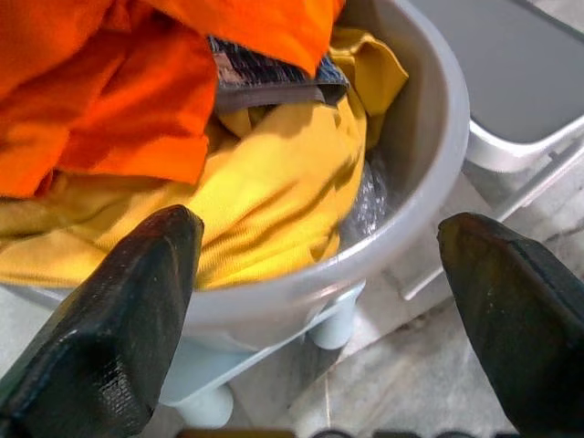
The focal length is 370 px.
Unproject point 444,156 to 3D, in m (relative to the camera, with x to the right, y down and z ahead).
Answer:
(0.082, -0.032, 0.199)

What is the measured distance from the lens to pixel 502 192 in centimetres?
90.7

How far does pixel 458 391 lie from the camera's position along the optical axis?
2.239 ft

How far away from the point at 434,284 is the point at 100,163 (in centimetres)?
75.9

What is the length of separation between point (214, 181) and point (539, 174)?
590mm

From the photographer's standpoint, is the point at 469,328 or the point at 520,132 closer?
the point at 469,328

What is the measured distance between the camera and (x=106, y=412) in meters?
0.06

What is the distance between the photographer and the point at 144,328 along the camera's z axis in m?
0.07

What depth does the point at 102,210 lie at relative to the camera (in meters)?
0.16

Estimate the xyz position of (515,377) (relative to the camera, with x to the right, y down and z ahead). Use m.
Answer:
(0.044, 0.032, 0.072)

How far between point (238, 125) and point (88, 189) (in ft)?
0.26

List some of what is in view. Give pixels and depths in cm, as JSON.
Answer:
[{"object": "grey basin", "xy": [401, 219], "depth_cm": 16.6}]

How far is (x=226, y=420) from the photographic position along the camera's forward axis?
63.4 centimetres

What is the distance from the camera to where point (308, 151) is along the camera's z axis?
211 mm

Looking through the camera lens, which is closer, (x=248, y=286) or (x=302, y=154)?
(x=248, y=286)

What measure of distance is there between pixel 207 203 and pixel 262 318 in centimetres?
5.4

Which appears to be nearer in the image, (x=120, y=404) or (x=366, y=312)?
(x=120, y=404)

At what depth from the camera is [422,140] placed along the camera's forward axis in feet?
0.87
